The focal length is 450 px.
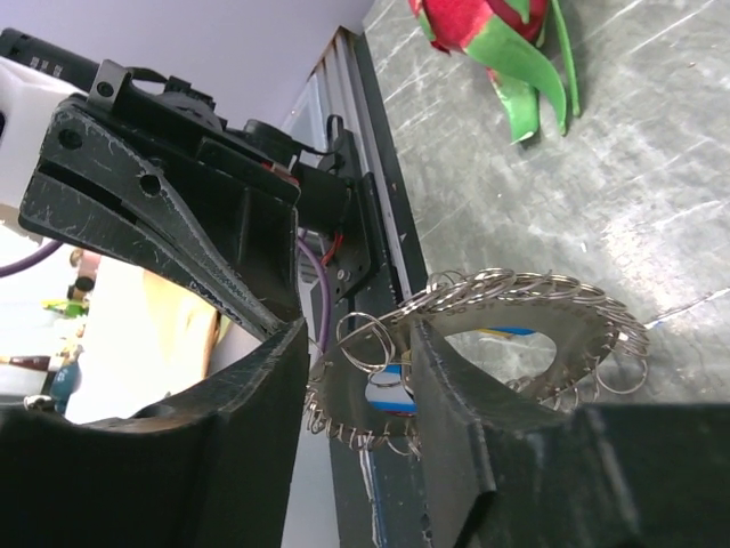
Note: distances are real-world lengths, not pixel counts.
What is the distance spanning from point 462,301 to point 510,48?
7.75 inches

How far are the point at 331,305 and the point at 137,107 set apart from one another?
0.932 ft

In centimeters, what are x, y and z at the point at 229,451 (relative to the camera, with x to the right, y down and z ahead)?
(-2.2, 2.8, 6.9)

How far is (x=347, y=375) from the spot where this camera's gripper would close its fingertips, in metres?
0.03

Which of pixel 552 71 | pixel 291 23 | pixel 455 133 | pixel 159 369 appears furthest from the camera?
pixel 159 369

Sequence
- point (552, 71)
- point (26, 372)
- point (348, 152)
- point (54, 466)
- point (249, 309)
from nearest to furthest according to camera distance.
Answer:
point (54, 466)
point (249, 309)
point (552, 71)
point (348, 152)
point (26, 372)

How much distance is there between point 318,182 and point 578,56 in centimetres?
24.1

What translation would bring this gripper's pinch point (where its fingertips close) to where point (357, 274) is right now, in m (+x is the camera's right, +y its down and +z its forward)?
(-0.009, -0.016, 0.268)

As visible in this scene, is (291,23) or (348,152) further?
(291,23)

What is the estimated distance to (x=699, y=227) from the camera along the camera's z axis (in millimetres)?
200

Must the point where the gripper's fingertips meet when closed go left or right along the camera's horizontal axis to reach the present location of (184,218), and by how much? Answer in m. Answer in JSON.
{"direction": "left", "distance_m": 0.066}

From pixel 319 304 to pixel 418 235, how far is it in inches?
5.85

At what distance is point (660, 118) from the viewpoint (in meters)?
0.23

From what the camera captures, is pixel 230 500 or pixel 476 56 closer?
pixel 230 500

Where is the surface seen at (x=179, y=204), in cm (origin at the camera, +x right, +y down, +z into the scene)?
(-7.3, -2.5, 16.8)

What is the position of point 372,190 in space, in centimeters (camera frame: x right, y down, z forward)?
(-0.1, -8.0, 44.4)

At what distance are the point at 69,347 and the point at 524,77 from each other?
255.5 centimetres

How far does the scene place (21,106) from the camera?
177 millimetres

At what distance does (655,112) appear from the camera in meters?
0.23

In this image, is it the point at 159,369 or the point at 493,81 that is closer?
the point at 493,81

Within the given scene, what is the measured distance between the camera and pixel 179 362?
2.398 ft

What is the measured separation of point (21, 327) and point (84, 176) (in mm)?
2583

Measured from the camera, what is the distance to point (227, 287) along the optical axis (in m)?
0.16

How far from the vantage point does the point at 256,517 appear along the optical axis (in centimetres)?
8.4

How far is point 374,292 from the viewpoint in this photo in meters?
0.40

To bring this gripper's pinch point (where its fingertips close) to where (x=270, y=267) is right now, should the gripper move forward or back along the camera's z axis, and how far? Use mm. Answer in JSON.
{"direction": "forward", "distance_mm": 38}

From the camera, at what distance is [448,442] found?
0.233 feet
